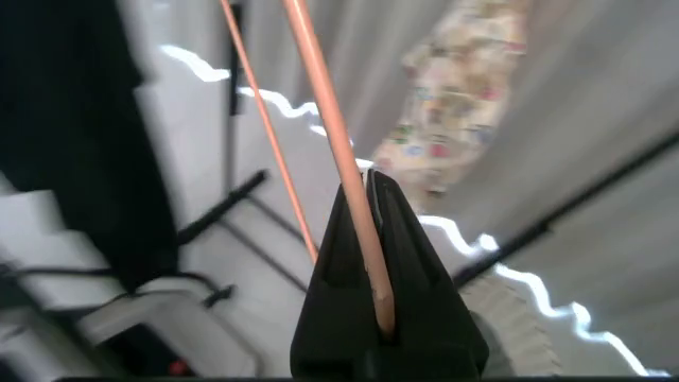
Operator: the depth at the spot at (175,120) in cm? Answer in a sentence.
Robot: In this image, the depth of the spot at (175,120) is roughly 143.1 cm.
Operator: Does the gap between the lens and the spot at (438,120) exceed 20 cm?
Robot: Yes
Operator: How far away does the spot at (44,317) sit from the point where this was shot in cm? Answer in a sentence.
Robot: The spot at (44,317) sits 32.4 cm from the camera.
Operator: Compared to the spot at (476,41), how much farther from the lens is the spot at (172,163) in cm? Answer in a sentence.
Robot: Relative to the camera, the spot at (172,163) is deeper than the spot at (476,41) by 88.3 cm.
Operator: Which is farther away in this picture, the spot at (446,219) or the spot at (278,306)? Answer in a sentence.
Robot: Of the spot at (446,219) and the spot at (278,306), the one with the larger depth is the spot at (446,219).
